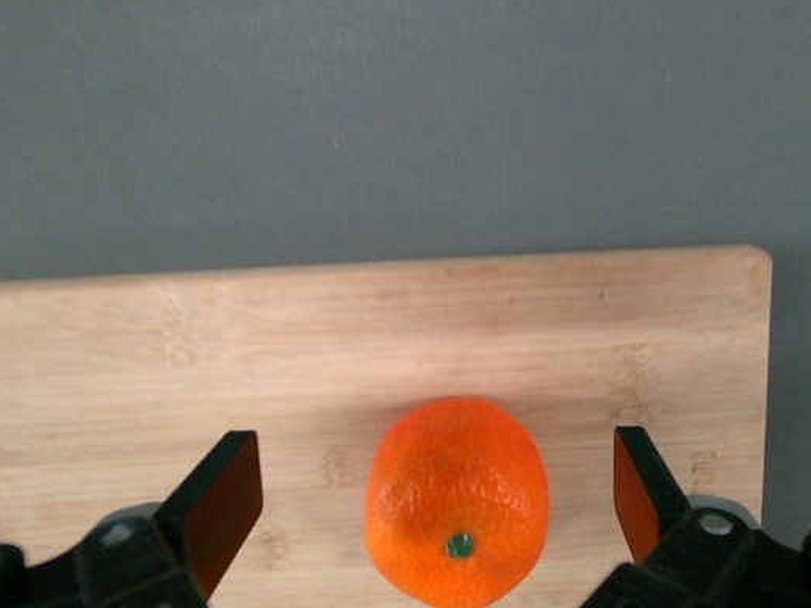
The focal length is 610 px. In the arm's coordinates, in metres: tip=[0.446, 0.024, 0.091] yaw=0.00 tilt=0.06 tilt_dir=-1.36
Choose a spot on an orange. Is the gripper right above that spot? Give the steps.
Orange: at (457, 497)
Going straight down, the gripper lands at: (449, 363)
Gap right in the picture: about 0.004 m
Gap up in the picture: about -0.027 m
Picture right, in the arm's axes = (cos(yaw), sin(yaw)) = (cos(0.00), sin(0.00)) = (1.000, 0.000)
Picture up, in the arm's axes = (-sin(yaw), cos(yaw)) = (0.000, 1.000)
Move = gap right * picture right + gap up * picture up = 0.004 * (1.000, 0.000) + (-0.027) * (0.000, 1.000) = (0.004, -0.027) m
Goal = tip + move = (0.446, 0.024) + (0.004, -0.027) = (0.450, -0.003) m
Distance to move = sqrt(0.004^2 + (-0.027)^2) = 0.027 m
Lined up (within 0.02 m)? 0.027 >= 0.02, so no
